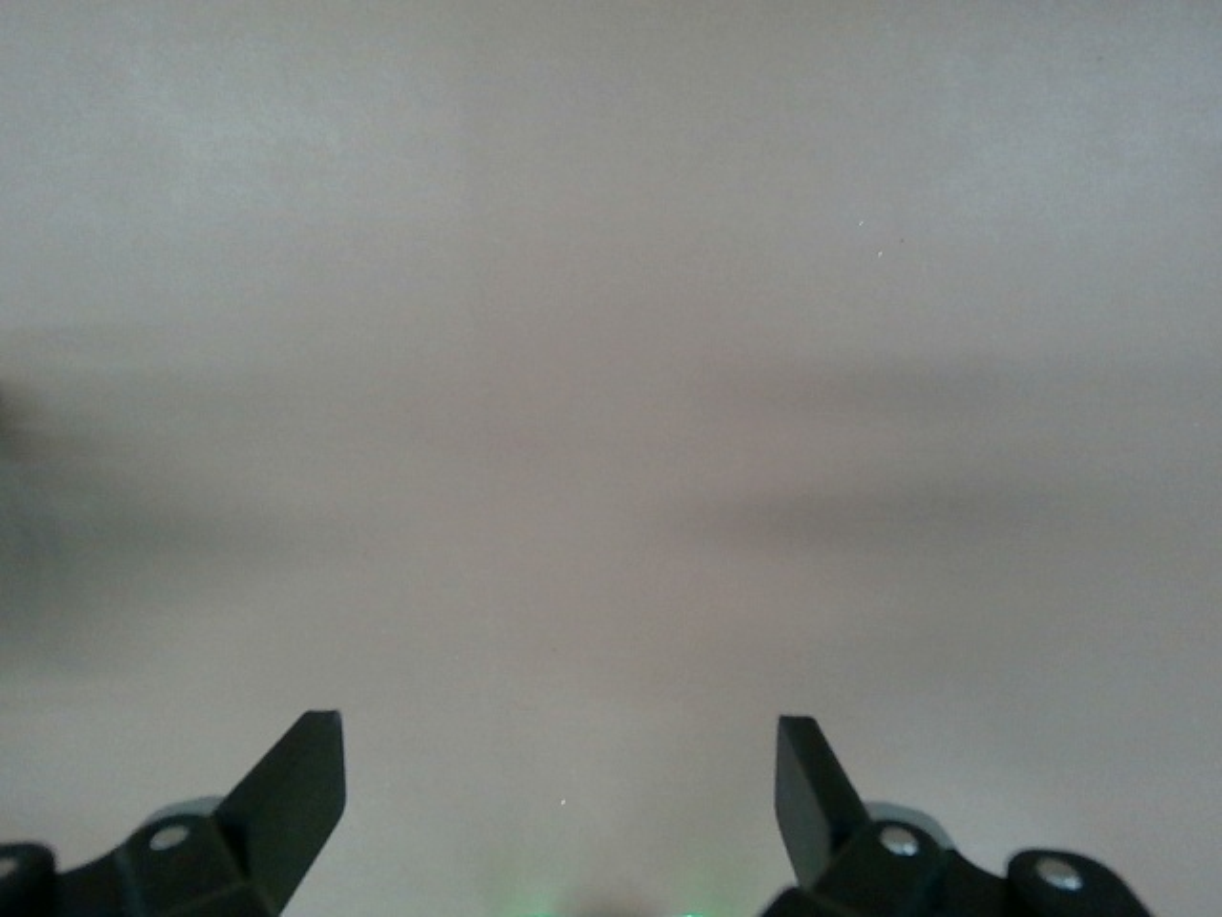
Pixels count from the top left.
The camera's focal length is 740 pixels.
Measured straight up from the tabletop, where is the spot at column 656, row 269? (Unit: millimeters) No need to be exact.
~0 mm
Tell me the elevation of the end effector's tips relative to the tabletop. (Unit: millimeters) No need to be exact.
~354 mm
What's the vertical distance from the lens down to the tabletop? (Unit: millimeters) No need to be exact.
~493 mm
